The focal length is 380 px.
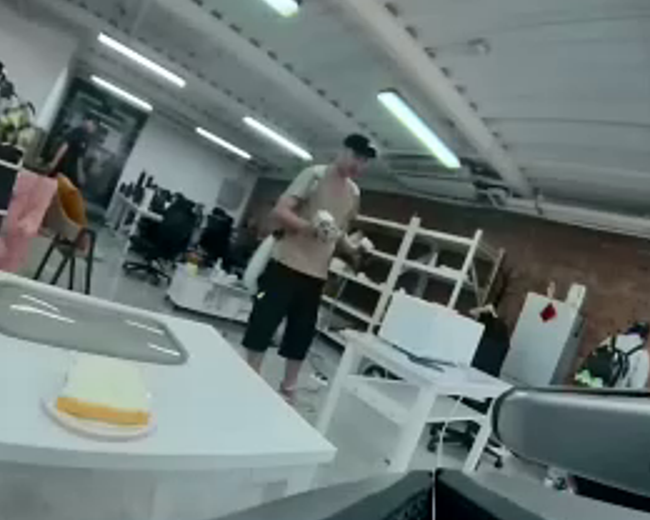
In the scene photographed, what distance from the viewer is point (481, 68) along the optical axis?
2.677 metres

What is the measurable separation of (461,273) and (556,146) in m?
1.635

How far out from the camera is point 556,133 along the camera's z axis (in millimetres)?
2914

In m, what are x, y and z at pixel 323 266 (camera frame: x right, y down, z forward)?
(-0.010, 0.038, 2.342)

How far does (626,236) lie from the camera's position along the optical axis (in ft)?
10.143

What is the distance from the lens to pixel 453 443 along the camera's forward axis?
8.934ft

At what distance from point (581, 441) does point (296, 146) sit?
5864 mm

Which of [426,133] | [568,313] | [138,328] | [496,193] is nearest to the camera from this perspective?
[138,328]

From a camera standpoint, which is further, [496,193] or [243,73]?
[243,73]

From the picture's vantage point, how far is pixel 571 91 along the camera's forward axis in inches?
92.26

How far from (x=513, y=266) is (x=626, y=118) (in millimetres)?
2069

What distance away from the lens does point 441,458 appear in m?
2.428

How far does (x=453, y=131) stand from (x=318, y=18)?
175.7cm

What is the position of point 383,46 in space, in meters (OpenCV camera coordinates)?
(0.374, -1.626, 2.667)

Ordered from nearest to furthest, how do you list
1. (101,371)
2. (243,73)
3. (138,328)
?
1. (101,371)
2. (138,328)
3. (243,73)

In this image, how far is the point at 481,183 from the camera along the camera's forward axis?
419.4 centimetres

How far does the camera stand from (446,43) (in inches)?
103.08

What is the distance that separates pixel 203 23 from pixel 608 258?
485.8 centimetres

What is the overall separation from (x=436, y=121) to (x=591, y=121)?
161.9cm

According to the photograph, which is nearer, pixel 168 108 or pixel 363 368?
pixel 363 368

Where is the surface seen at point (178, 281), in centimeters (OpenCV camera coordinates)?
(-158.0, 21.7, 416.2)

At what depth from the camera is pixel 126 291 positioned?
3.981 m

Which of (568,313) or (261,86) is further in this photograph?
(261,86)
